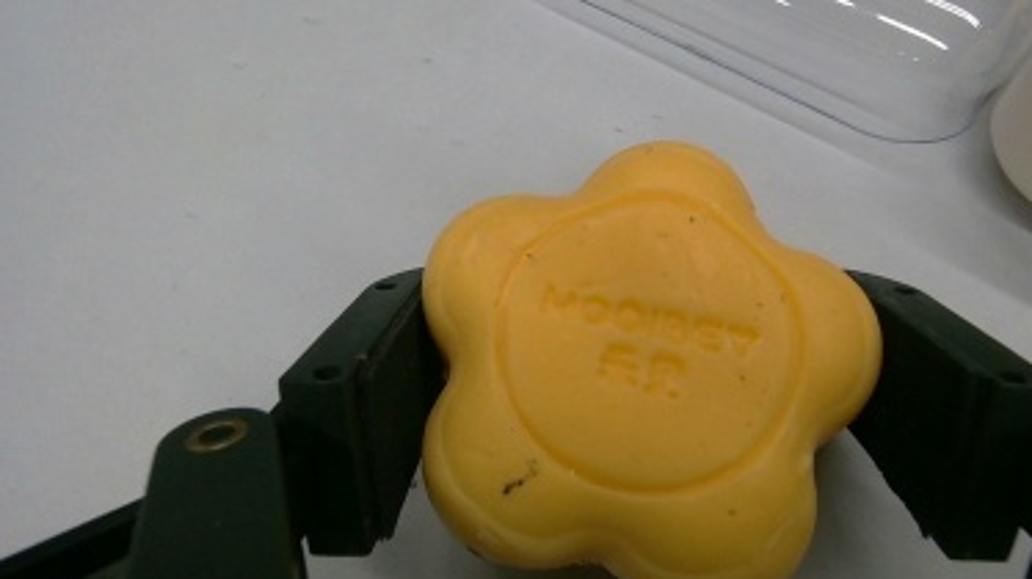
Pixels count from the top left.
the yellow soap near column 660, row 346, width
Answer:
5.2 cm
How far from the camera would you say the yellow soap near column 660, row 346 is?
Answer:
6.7 cm
